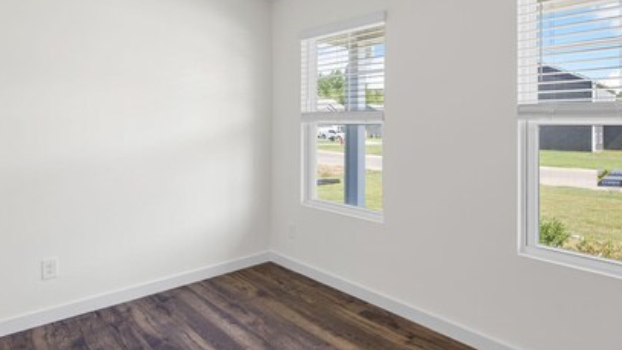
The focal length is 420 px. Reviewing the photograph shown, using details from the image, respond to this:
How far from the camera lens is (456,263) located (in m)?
2.62

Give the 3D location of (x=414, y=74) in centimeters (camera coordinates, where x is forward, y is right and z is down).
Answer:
(274, 69, -67)

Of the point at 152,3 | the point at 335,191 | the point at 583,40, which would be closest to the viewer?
the point at 583,40

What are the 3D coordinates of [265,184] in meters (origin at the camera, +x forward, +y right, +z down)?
(4.00, -0.43, 0.07)

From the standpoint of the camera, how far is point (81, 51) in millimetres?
2817

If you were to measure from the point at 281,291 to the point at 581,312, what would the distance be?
6.61 feet

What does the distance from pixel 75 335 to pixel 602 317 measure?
9.58 ft

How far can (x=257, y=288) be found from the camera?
3.45m

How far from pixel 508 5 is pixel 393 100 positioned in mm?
921

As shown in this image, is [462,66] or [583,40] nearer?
[583,40]

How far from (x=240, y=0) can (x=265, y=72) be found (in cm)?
67

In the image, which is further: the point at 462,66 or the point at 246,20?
the point at 246,20

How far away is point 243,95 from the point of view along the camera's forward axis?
3748 mm

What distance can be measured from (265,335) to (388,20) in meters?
2.23

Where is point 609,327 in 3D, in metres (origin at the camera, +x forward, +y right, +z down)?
(2.04, 1.40, 0.71)

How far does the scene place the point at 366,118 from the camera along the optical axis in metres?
3.14

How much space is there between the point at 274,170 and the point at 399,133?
1.50m

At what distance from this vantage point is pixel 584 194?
2.22 m

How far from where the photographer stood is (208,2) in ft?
11.2

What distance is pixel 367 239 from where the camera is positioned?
3175 mm

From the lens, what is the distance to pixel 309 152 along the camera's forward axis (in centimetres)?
374

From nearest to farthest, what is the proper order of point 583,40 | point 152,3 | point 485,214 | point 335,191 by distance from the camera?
point 583,40 < point 485,214 < point 152,3 < point 335,191

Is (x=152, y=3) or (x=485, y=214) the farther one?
(x=152, y=3)
